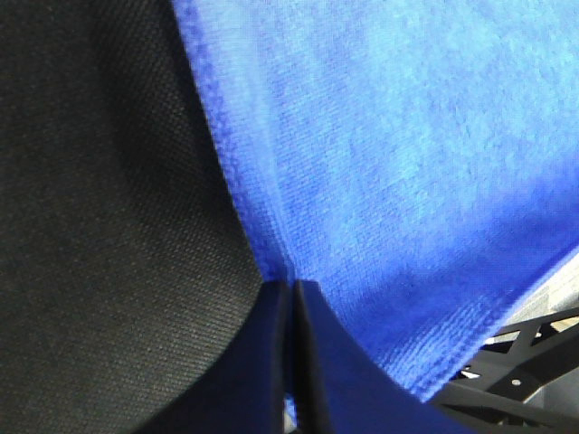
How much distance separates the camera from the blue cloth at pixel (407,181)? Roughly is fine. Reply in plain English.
Somewhere near 189mm.
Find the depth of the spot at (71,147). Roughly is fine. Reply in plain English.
Roughly 128mm from the viewpoint.
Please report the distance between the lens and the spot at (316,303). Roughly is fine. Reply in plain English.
102mm.
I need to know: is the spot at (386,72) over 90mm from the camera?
yes
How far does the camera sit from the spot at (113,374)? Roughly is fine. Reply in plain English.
I'd say 150mm.
